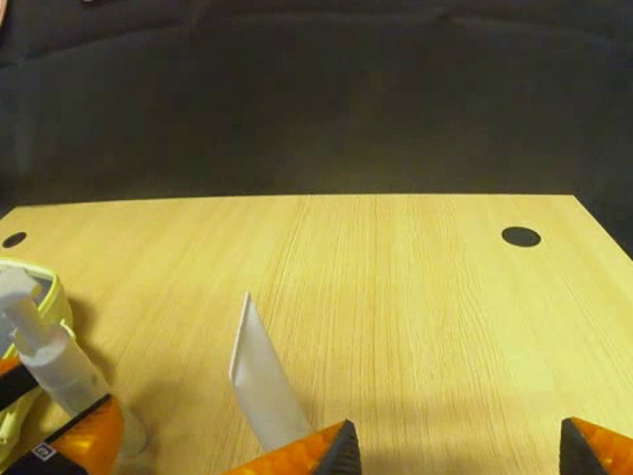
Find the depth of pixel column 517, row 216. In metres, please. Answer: 0.558
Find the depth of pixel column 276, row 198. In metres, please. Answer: 0.672
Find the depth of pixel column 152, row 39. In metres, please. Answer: 0.505
